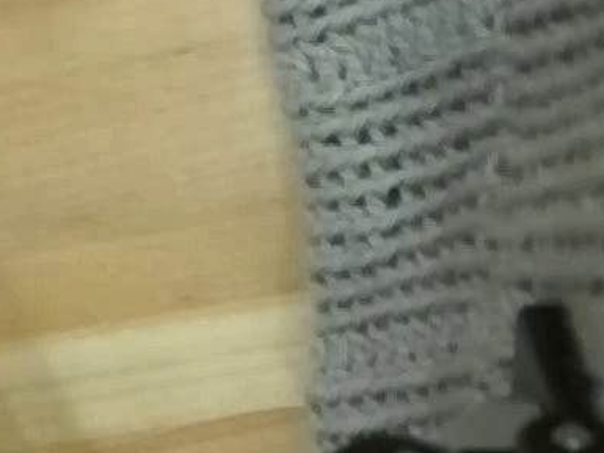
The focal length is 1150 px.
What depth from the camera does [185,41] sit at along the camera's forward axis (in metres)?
0.25

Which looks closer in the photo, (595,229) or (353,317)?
(595,229)

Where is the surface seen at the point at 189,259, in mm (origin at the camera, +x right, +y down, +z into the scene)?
(-25, 8, 263)

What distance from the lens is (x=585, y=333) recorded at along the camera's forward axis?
150mm

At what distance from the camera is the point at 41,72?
257 mm

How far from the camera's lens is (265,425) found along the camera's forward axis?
0.887 ft

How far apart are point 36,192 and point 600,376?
0.516 ft

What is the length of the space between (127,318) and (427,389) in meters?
0.07

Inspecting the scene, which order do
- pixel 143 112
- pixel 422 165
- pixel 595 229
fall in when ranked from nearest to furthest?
pixel 595 229 < pixel 422 165 < pixel 143 112

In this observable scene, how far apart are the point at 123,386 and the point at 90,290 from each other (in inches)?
0.95

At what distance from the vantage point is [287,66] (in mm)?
244

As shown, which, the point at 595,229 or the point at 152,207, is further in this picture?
the point at 152,207

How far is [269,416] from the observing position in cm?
27.0

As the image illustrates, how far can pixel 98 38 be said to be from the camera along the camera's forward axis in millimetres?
254

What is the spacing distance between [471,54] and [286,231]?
6.0cm

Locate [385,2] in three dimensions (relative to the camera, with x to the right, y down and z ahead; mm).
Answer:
(17, -45, 232)

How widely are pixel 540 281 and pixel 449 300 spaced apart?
0.07 m

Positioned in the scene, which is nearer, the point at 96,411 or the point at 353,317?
the point at 353,317

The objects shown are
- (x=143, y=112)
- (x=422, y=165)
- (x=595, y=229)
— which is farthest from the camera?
(x=143, y=112)

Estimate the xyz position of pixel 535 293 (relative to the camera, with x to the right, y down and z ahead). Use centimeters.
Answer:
(3.4, 1.0, 16.7)

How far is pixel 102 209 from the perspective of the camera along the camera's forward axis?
0.863 feet

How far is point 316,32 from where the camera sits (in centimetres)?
23.9

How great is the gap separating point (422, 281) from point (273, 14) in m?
0.06
